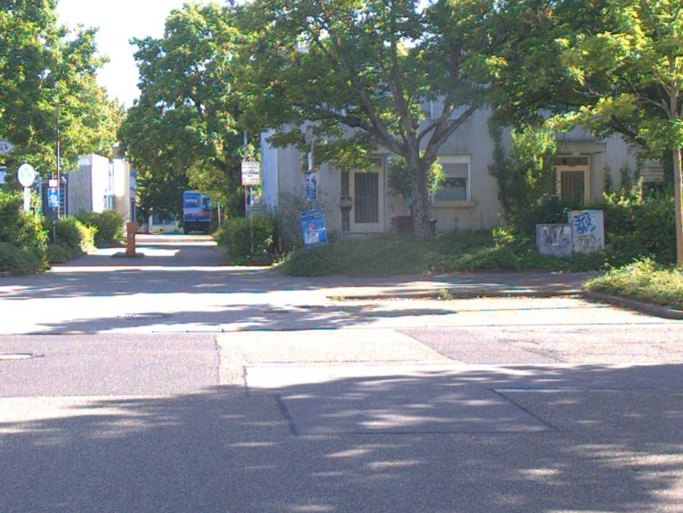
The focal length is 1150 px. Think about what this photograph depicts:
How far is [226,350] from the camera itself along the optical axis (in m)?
13.3

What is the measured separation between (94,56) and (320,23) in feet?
61.8

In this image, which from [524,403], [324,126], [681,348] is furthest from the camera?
[324,126]

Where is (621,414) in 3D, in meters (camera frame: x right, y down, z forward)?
(2.10, 1.13, 8.94)

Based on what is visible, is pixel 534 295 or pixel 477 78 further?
pixel 477 78

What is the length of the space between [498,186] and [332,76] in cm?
1243

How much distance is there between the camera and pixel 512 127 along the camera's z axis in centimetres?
3811

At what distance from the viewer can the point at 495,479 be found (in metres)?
6.81

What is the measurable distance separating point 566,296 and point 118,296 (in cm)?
828

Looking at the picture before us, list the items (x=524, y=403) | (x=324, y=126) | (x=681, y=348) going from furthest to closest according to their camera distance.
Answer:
(x=324, y=126)
(x=681, y=348)
(x=524, y=403)

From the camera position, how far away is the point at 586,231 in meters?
27.9

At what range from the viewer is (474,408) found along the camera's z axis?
9.16 meters

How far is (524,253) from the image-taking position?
27515 mm

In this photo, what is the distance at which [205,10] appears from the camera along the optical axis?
59298 millimetres

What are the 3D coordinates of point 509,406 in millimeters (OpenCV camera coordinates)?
(1311, 1120, 9222)

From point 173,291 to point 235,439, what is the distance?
1482cm

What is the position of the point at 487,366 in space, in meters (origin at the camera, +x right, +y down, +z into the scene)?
(1.45, 1.04, 11.72)

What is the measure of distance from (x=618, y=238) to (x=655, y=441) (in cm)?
2065

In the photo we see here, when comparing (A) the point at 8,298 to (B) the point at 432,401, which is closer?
(B) the point at 432,401

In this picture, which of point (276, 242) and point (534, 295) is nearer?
point (534, 295)

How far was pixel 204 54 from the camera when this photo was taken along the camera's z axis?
56.3 meters

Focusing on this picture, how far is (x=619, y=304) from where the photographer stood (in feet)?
65.0

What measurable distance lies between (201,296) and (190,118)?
120 ft
